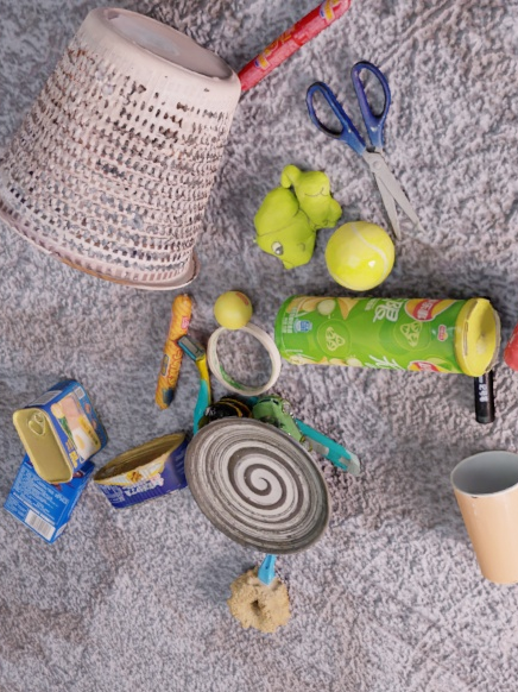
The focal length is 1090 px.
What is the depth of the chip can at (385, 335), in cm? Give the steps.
Edge pixels: (273, 333), (499, 338)
Real span across the view ≈ 21.8 cm
Apparent span = √((499 − 273)² + (338 − 333)²) = 226 px
Distance from the camera = focal length × real span ÷ apparent span = 1090 × 21.8 ÷ 226 = 105.1 cm
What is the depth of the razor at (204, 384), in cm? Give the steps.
Edge pixels: (182, 335), (197, 430)
Real span across the view ≈ 10.8 cm
Apparent span = √((197 − 182)² + (430 − 335)²) = 96 px
Distance from the camera = focal length × real span ÷ apparent span = 1090 × 10.8 ÷ 96 = 122.6 cm
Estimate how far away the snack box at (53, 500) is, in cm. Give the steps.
Edge pixels: (87, 461), (44, 540)
Real span across the view ≈ 11.9 cm
Apparent span = √((87 − 44)² + (540 − 461)²) = 90 px
Distance from the camera = focal length × real span ÷ apparent span = 1090 × 11.9 ÷ 90 = 144.1 cm
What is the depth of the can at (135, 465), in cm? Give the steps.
Edge pixels: (93, 480), (187, 446)
Real span across the view ≈ 11.9 cm
Apparent span = √((187 − 93)² + (480 − 446)²) = 100 px
Distance from the camera = focal length × real span ÷ apparent span = 1090 × 11.9 ÷ 100 = 129.7 cm
